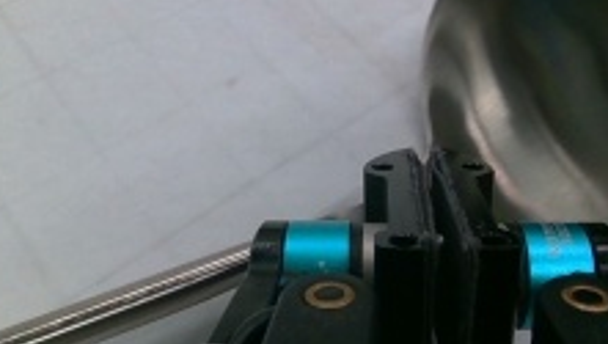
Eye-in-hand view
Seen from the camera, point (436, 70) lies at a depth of 0.102 metres.
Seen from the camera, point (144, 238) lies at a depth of 0.114 metres.
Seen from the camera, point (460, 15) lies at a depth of 0.097 metres.
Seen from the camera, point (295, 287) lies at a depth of 0.071 metres.
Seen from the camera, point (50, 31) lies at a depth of 0.139 metres.
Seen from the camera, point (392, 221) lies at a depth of 0.081 metres.
